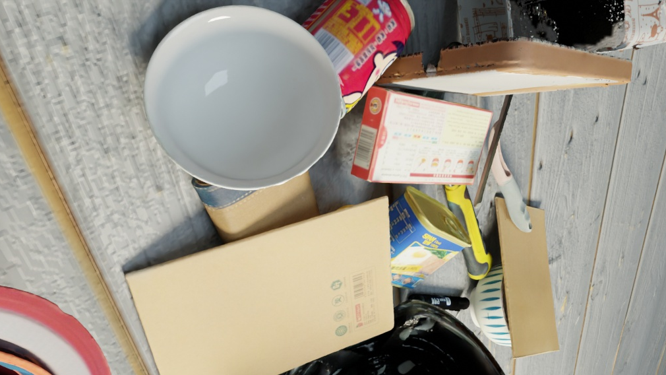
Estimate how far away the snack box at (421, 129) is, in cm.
55.6
